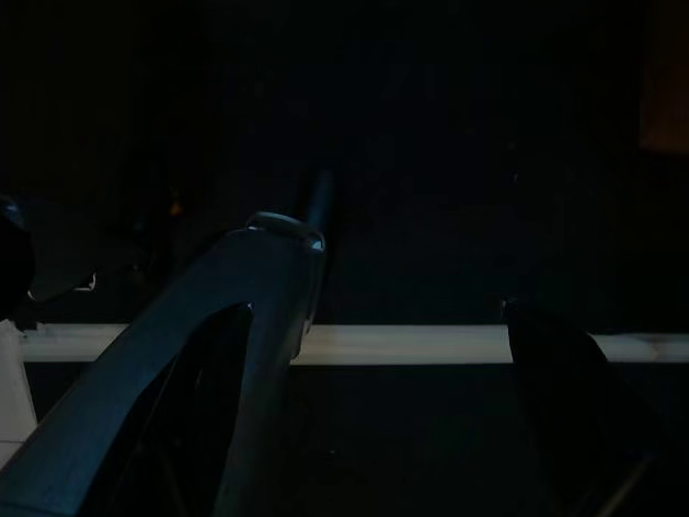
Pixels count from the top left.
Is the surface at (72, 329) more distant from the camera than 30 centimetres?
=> Yes
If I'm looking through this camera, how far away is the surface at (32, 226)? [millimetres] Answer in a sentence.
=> In camera coordinates, the surface at (32, 226) has a depth of 347 millimetres.
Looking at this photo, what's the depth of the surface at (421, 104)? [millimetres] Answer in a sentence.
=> The surface at (421, 104) is at a depth of 567 millimetres.
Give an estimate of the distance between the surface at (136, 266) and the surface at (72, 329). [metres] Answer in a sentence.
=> The distance of the surface at (136, 266) from the surface at (72, 329) is about 0.173 metres.
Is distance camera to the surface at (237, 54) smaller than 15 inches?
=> No
